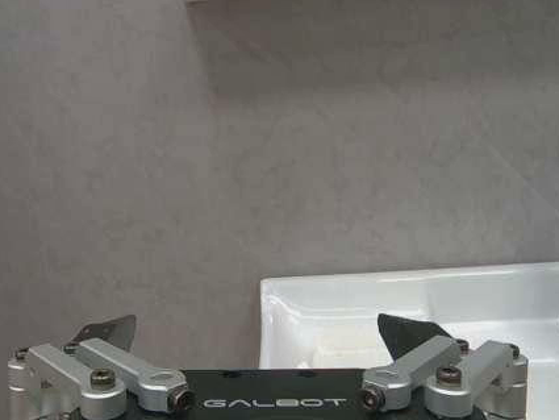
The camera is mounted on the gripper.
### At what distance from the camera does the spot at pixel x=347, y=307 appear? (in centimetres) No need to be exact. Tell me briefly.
Looks like 68 centimetres.

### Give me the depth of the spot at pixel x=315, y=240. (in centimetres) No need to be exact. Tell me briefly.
Around 70 centimetres.

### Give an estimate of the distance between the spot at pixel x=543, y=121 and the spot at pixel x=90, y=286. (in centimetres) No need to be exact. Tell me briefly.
About 64 centimetres, straight-line.

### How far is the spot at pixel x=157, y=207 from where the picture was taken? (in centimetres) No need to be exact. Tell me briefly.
About 69 centimetres from the camera.

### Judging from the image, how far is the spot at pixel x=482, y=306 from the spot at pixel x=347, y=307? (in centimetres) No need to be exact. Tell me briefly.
They're about 17 centimetres apart.

